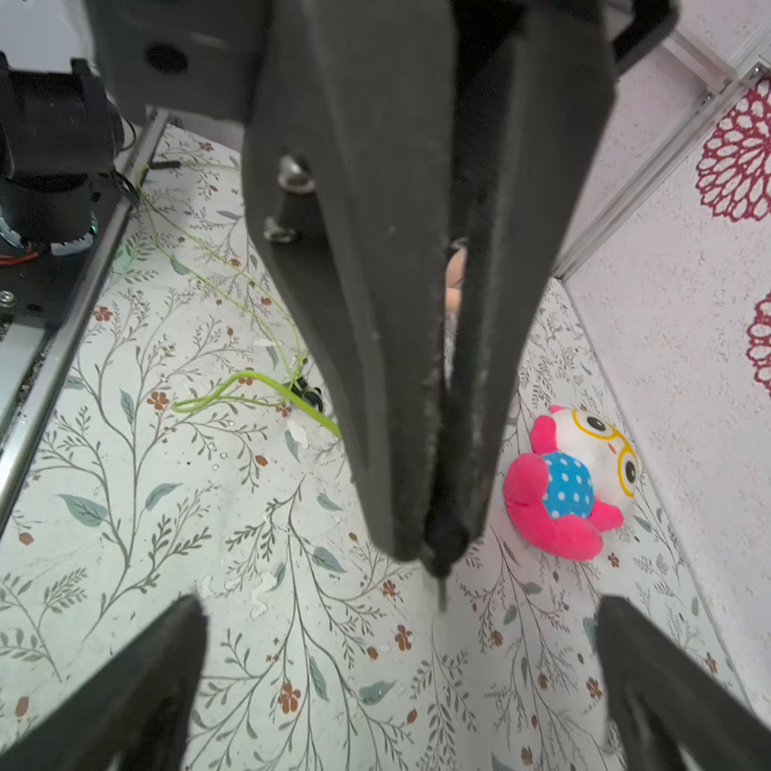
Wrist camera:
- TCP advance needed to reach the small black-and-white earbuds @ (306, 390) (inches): 12.3
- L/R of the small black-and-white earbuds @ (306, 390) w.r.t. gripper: left
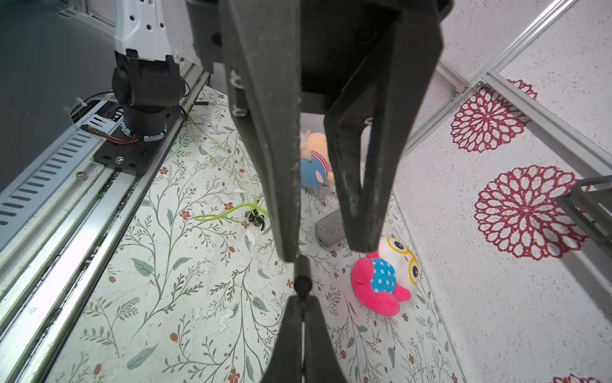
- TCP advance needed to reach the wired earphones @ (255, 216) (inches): 11.7
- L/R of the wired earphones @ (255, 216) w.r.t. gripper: left
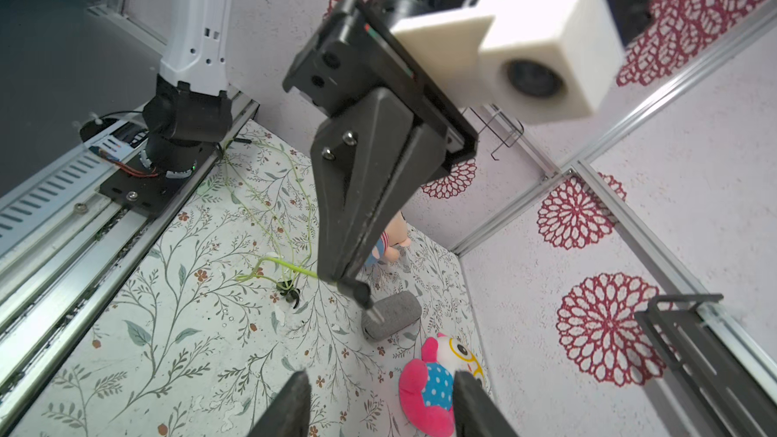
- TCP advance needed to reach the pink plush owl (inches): 9.6
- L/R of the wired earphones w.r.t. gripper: left
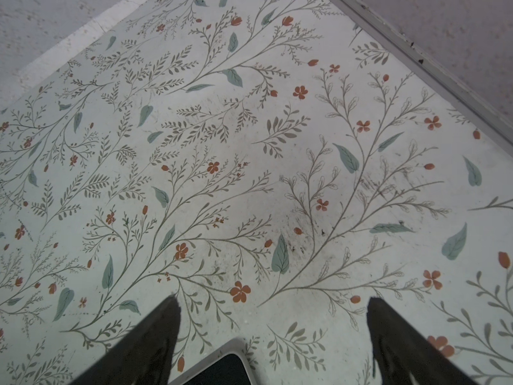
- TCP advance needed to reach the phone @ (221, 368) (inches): 1.6
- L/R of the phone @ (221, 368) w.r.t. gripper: left
